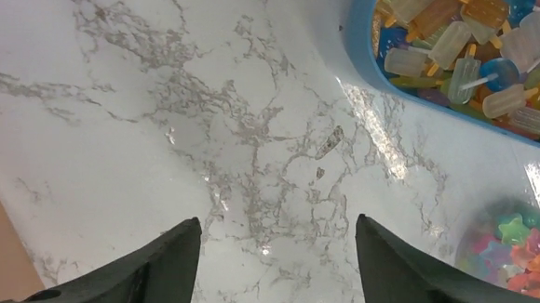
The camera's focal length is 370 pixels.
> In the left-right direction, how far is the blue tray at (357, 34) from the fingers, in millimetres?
44 millimetres to the right
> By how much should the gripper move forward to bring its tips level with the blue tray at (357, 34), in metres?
0.108 metres
